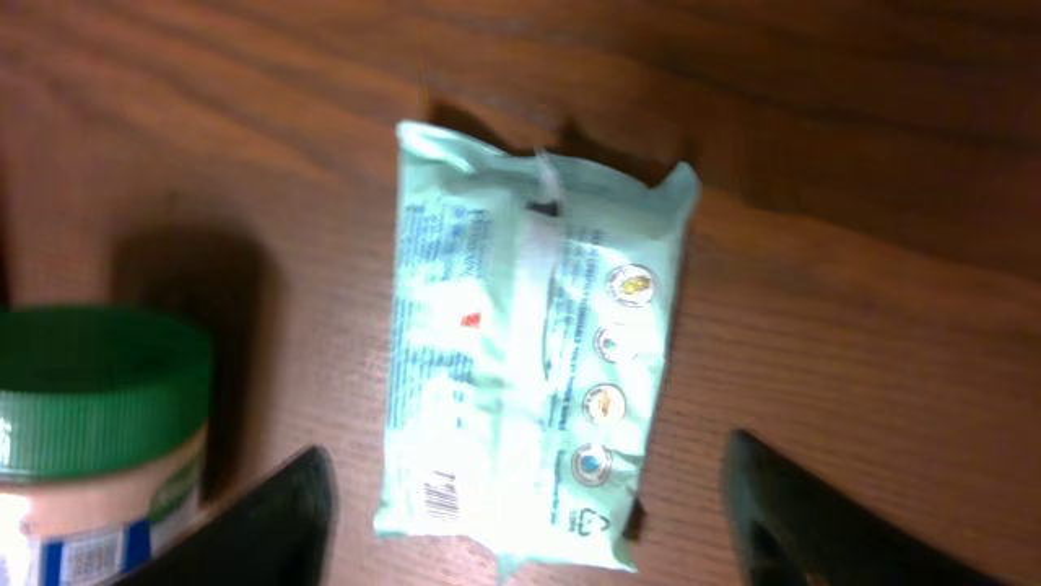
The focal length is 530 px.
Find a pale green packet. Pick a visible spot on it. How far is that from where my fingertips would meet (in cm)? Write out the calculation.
Where the fingertips would meet: at (514, 484), depth ≈ 9.5 cm
Pale green packet: at (540, 238), depth ≈ 13.8 cm
Ahead = object depth − fingertip depth = 13.8 − 9.5 = 4.3 cm
Right of the fingertips ≈ 0.7 cm
Down from the fingertips ≈ -4.8 cm
Total distance = √(ahead² + right² + down²) = √(4.3² + 0.7² + (-4.8)²) = 6.5 cm
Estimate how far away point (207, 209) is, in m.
0.174
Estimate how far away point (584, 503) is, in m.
0.159
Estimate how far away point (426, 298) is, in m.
0.148
